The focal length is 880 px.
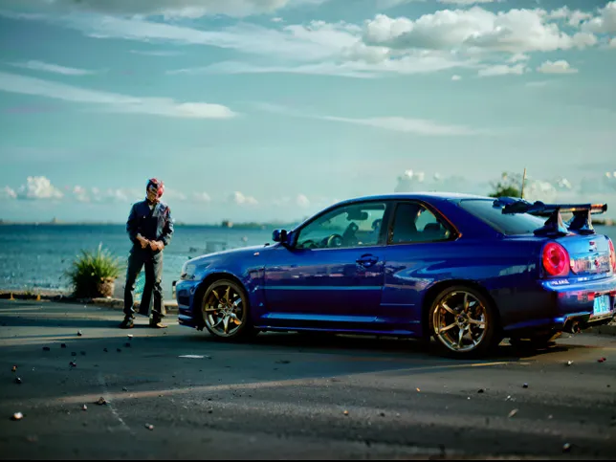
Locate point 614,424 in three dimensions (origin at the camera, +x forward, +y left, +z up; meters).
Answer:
(5.79, -2.02, -1.27)

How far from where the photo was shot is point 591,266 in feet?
29.5

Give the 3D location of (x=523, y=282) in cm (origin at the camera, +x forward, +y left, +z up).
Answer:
(858, -210, -50)

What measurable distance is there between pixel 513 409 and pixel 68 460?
10.2 feet

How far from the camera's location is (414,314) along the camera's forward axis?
925 cm

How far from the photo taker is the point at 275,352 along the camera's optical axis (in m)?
9.92

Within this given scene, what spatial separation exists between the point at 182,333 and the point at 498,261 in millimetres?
5119

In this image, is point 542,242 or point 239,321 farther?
point 239,321

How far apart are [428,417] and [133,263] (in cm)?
743

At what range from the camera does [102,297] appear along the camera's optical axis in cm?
1879

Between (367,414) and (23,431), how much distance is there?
233cm

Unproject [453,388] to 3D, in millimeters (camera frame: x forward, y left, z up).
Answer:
(7267, -1203, -1302)

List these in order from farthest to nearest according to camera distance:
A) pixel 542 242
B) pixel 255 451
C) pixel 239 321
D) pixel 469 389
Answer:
pixel 239 321 → pixel 542 242 → pixel 469 389 → pixel 255 451

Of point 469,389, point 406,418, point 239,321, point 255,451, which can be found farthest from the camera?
point 239,321

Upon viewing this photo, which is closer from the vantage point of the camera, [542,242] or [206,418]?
[206,418]

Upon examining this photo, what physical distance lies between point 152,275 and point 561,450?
8.53 meters

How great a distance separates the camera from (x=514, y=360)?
8.88m

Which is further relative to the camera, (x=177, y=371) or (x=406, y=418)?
(x=177, y=371)

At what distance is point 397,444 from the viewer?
531cm

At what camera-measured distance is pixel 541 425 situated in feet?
19.0

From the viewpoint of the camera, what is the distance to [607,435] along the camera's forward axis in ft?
17.9

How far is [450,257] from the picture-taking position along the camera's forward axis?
356 inches

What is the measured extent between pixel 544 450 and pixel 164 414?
106 inches
